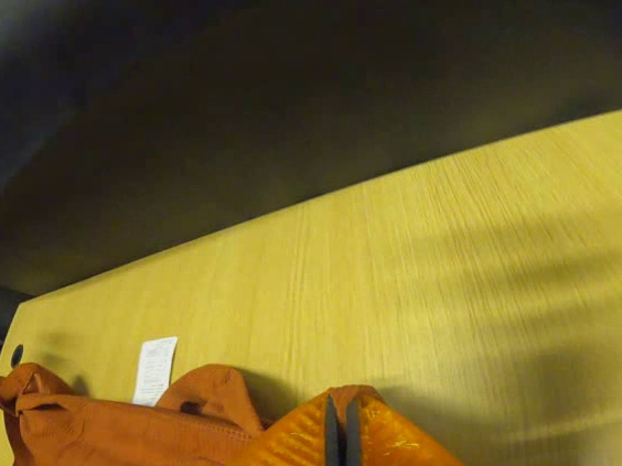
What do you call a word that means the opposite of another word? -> An antonym
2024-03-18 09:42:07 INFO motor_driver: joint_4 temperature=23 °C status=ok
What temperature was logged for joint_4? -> 23 °C
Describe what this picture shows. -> A gripper with orange fingers is over a piece of rust-coloured cloth with a white label, lying on a wood-grain table with a dark area behind it.
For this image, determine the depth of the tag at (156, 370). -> 260 millimeters
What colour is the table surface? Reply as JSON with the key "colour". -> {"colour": "yellow"}
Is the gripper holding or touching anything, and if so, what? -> The gripper's orange fingers seem to be touching some rust-coloured fabric.
